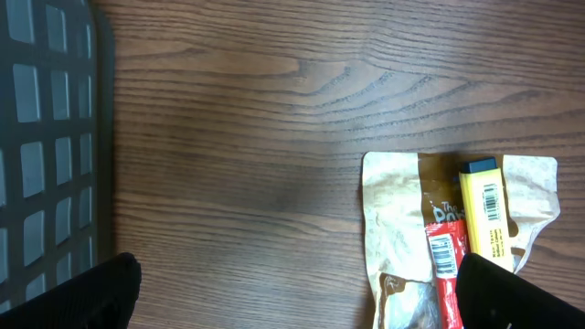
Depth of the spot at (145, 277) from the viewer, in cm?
26.4 centimeters

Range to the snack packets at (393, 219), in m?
0.232 meters

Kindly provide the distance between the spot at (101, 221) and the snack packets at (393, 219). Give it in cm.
22.3 centimeters

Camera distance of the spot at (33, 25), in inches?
5.5 inches

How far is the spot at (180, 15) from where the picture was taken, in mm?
224 millimeters

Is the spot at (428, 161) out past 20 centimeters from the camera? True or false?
true

